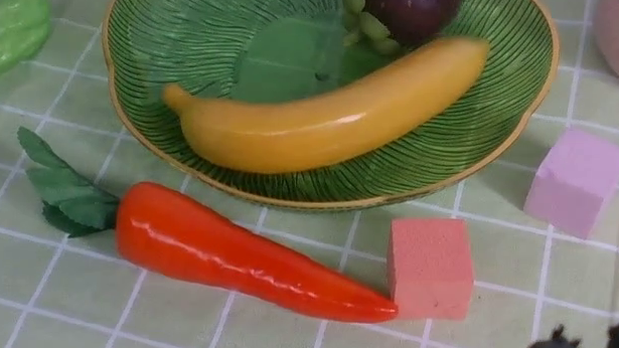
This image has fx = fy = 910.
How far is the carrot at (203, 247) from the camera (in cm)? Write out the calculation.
Physical size ≈ 18.9 cm
Opposite edges: (28, 175), (383, 321)
Size in pixels = √((383 - 28)² + (321 - 175)²) = 384 px
Depth = focal length × physical size / size in pixels = 910 × 18.9 / 384 = 44.8 cm
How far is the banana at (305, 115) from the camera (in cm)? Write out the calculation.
Physical size ≈ 15.7 cm
Opposite edges: (184, 136), (469, 88)
Size in pixels = √((469 - 184)² + (136 - 88)²) = 289 px
Depth = focal length × physical size / size in pixels = 910 × 15.7 / 289 = 49.4 cm
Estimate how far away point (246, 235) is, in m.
0.45
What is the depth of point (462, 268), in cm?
42.0
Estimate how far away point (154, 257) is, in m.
0.45
